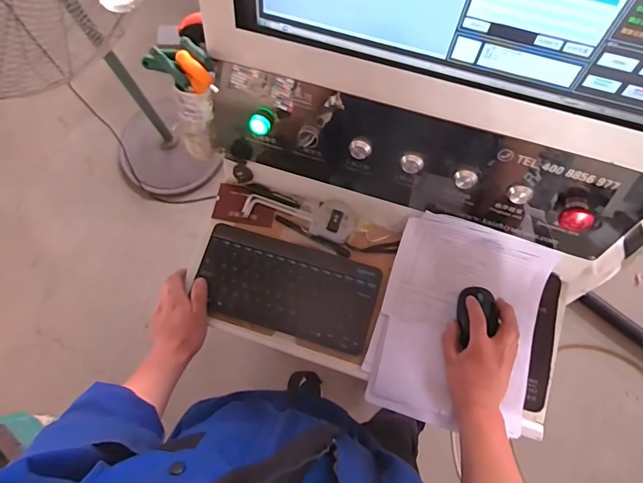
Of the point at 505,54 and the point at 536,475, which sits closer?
the point at 505,54

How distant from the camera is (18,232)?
1.718 metres

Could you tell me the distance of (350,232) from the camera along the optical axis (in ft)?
2.157

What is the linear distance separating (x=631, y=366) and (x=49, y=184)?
7.682 ft

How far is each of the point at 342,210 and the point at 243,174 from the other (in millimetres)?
178

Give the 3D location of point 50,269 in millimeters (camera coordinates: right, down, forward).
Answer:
(-1074, 110, 1650)

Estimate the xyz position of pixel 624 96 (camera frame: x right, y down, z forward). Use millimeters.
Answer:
(320, -153, 439)

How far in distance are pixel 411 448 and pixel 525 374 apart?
49.6 cm

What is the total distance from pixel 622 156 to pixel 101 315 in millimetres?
1620

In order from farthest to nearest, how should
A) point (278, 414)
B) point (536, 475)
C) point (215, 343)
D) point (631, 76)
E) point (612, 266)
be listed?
point (536, 475) > point (215, 343) > point (612, 266) > point (278, 414) > point (631, 76)

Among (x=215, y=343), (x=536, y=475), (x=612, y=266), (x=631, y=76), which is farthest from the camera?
(x=536, y=475)

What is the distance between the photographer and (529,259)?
626mm

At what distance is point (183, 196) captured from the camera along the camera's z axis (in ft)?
5.370

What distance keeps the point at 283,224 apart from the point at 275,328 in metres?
0.170

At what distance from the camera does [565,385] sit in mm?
1513

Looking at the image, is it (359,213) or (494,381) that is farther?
(359,213)

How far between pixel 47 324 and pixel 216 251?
1.244 meters

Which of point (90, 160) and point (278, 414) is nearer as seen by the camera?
point (278, 414)

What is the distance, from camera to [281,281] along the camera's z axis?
2.158ft

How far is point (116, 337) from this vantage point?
1.513m

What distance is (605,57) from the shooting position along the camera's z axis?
0.417 m

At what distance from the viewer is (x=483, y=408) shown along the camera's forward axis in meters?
0.555

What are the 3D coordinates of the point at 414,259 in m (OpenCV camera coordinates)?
(0.146, 0.028, 0.654)
